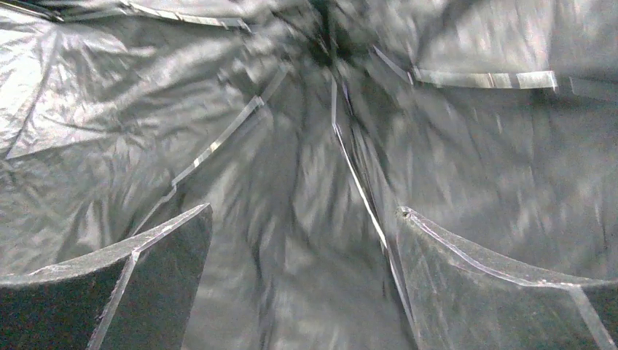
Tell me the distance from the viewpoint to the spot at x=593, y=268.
approximately 262 mm
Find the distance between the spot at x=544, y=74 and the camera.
approximately 289 mm
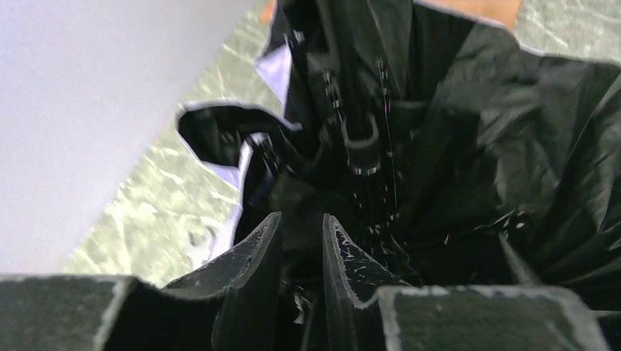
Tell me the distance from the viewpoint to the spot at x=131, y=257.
approximately 494 mm
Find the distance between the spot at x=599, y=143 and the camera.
approximately 197 mm
